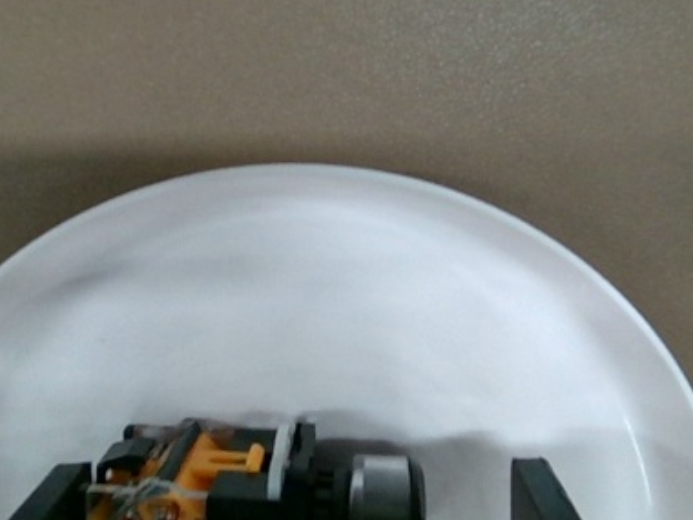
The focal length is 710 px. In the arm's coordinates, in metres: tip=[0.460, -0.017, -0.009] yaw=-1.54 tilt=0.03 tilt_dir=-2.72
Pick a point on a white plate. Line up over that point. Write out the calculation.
White plate: pixel (367, 303)
Where the gripper would land: (302, 473)
Offset right in the image ≈ 0.015 m
Offset up in the image ≈ 0.042 m
Image right, in the arm's axes = (cos(yaw), sin(yaw)) = (cos(-1.54), sin(-1.54)) = (0.031, -1.000)
Image up, in the arm's axes = (-sin(yaw), cos(yaw)) = (1.000, 0.031)
Move = offset right × image right + offset up × image up = 0.015 × (0.031, -1.000) + 0.042 × (1.000, 0.031) = (0.042, -0.014) m
Goal = tip + move = (0.460, -0.017) + (0.042, -0.014) = (0.502, -0.031) m
Distance to move = √(0.042² + (-0.014)²) = 0.044 m
Lined up before moving (within 0.02 m)? 0.044 ≥ 0.02, so no
